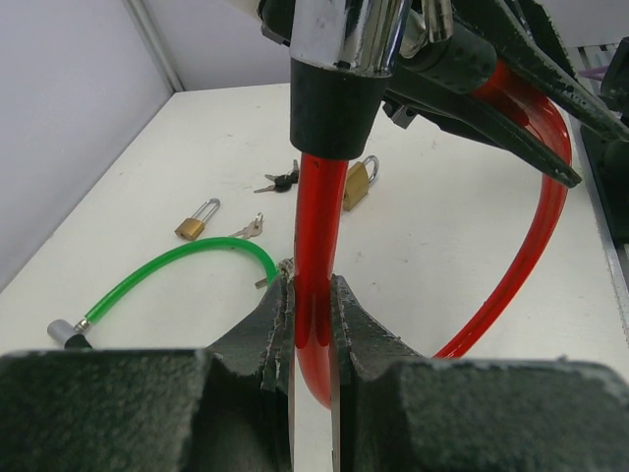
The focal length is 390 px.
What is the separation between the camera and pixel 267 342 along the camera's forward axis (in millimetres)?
84

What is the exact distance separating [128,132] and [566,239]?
2.394ft

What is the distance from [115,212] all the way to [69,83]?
240 millimetres

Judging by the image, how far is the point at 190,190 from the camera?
0.57 meters

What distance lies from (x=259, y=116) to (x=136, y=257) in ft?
1.05

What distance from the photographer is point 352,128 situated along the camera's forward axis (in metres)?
0.09

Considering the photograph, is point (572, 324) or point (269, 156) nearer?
point (572, 324)

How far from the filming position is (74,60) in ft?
2.04

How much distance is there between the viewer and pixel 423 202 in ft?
1.50

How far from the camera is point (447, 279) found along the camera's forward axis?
38.1cm

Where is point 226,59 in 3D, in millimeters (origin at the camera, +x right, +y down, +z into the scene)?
(-178, -363, 771)

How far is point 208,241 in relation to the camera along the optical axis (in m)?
0.47

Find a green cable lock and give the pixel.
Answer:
(176, 255)

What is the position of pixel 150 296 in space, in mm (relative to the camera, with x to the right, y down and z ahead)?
(-191, 66, 447)

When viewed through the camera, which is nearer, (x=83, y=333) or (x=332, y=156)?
(x=332, y=156)

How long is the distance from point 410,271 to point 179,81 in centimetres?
69.7

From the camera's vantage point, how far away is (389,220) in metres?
0.45

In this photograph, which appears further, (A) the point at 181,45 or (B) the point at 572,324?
(A) the point at 181,45
